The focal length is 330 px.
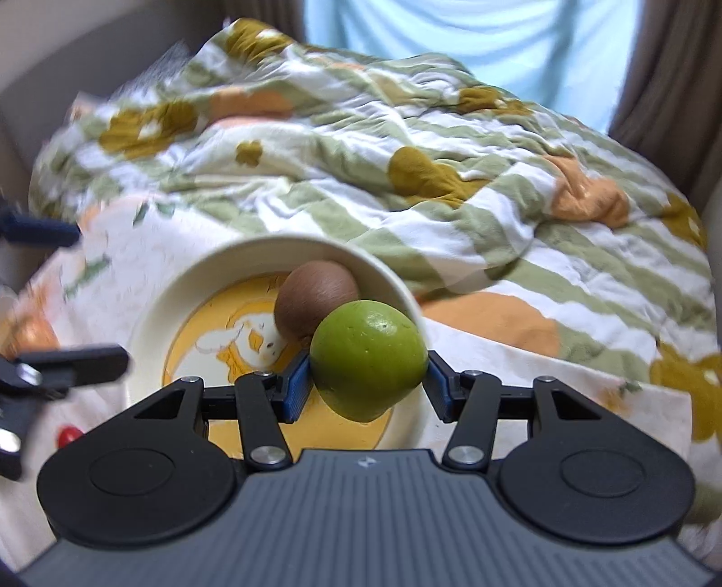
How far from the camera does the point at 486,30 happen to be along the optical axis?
36.12 inches

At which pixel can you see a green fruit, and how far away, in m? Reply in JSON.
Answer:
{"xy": [369, 358], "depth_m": 0.111}

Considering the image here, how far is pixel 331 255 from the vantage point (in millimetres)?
230

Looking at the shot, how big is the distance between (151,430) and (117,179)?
88.2cm

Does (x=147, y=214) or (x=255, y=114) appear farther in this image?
(x=255, y=114)

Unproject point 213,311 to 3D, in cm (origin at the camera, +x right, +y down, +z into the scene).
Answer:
(-11.1, 2.5, 22.9)

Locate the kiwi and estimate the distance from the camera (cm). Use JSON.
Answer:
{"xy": [315, 300], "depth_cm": 19.1}

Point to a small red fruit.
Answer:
[70,435]

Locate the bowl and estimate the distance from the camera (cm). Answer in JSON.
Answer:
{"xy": [149, 316], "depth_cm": 19.7}

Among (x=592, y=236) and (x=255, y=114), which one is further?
(x=255, y=114)

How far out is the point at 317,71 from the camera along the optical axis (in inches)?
27.64

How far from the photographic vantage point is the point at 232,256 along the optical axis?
23.3cm

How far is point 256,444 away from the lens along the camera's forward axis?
6.1cm

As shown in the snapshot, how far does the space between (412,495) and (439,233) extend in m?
0.41

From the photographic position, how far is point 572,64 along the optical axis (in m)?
0.84

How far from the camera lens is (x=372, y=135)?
0.63m

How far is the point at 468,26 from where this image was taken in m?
0.94

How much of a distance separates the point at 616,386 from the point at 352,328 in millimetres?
217

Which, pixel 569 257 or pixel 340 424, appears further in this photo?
pixel 569 257

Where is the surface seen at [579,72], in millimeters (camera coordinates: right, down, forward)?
(767, -736, 849)

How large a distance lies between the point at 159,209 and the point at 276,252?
190 millimetres
